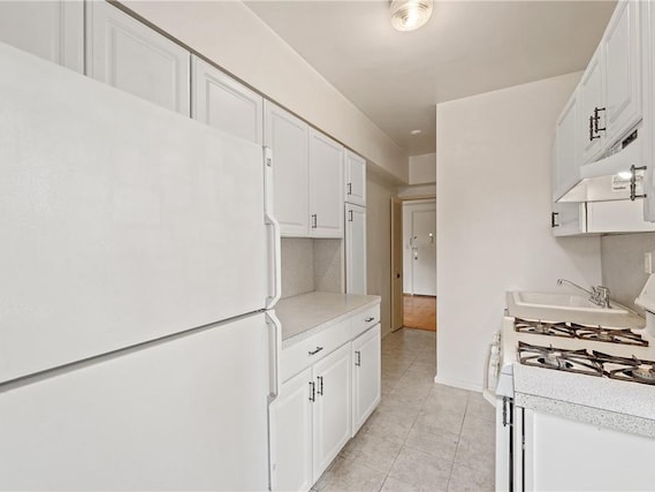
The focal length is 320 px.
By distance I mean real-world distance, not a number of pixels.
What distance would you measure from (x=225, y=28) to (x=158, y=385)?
172 cm

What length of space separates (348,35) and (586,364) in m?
2.19

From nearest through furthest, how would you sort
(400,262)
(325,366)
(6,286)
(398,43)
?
(6,286) → (325,366) → (398,43) → (400,262)

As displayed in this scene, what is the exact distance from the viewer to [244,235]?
1111mm

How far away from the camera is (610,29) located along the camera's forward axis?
1429 mm

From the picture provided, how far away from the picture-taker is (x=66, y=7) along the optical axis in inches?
42.9

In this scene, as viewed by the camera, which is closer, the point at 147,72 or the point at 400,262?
the point at 147,72

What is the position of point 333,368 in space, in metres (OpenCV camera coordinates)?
(0.03, 0.72, 1.92)

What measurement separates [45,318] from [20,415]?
0.56 feet

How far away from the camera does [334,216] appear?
9.23 ft

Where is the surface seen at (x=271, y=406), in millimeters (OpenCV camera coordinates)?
(-220, 619, 1249)

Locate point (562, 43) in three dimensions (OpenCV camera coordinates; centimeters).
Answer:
(160, -138, 227)

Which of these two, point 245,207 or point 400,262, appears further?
point 400,262

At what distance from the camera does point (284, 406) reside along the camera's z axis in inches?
57.2

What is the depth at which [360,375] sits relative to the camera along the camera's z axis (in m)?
2.26

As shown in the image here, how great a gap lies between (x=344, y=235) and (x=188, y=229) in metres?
2.16

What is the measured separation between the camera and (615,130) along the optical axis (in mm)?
1323

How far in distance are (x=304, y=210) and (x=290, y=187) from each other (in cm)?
22

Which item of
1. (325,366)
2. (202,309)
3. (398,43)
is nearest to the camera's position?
(202,309)

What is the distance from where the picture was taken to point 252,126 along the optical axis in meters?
1.88

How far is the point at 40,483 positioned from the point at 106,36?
141cm

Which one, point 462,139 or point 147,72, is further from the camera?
point 462,139

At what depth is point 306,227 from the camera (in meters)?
2.41
